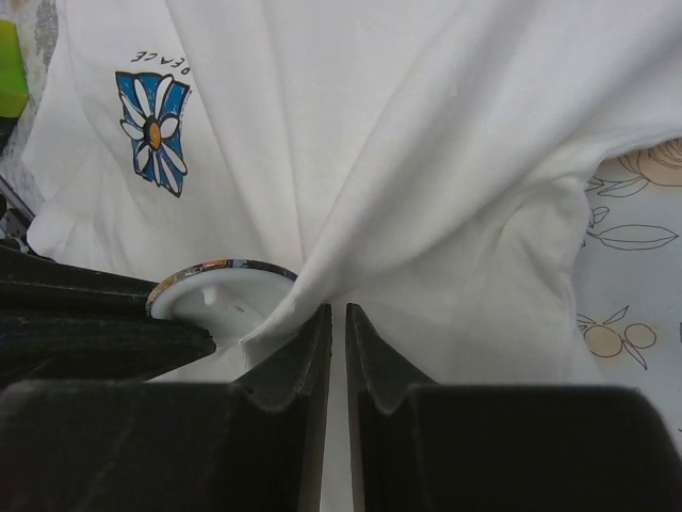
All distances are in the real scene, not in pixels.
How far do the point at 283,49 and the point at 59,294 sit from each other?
15.3 centimetres

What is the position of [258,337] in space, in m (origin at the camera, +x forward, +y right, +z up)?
(0.116, -0.023, -0.021)

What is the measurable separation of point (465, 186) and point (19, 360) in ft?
0.444

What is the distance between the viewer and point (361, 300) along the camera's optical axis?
0.166 m

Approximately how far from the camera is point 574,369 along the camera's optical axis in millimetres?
144

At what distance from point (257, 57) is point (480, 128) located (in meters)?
0.125

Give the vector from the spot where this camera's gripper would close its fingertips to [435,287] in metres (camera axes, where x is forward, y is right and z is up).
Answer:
(0.016, 0.038, 0.009)

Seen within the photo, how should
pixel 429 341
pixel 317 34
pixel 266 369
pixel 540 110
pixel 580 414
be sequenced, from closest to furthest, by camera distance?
pixel 580 414 → pixel 266 369 → pixel 540 110 → pixel 429 341 → pixel 317 34

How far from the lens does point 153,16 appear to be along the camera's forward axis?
0.277 m

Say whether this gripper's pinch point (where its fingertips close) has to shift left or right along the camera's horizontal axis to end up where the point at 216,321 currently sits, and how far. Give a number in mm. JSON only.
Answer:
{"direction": "left", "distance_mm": 33}

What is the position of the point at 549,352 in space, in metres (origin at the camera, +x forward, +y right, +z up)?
(0.149, 0.074, -0.033)

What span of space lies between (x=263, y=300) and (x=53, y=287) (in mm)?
51

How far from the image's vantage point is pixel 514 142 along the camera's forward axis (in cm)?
13.9

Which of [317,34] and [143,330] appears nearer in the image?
[143,330]

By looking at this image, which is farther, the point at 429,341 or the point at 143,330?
the point at 429,341

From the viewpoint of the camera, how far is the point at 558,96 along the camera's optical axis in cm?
13.4

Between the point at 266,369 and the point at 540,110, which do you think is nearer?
the point at 266,369

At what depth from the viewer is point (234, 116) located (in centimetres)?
21.7

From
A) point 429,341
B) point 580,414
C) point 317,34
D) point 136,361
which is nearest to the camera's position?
point 580,414

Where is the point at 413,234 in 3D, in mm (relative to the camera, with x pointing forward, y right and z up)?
(149, 26, 9)

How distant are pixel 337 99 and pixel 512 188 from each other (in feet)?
0.289

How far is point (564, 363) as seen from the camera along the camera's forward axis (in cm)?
14.6

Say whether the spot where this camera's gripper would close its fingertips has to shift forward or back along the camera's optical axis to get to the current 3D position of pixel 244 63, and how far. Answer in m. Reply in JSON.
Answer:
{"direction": "forward", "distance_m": 0.064}

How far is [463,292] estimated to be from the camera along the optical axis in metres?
0.163

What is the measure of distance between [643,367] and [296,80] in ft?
0.592

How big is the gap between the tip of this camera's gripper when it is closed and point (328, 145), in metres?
0.081

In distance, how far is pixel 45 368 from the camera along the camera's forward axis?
0.101 m
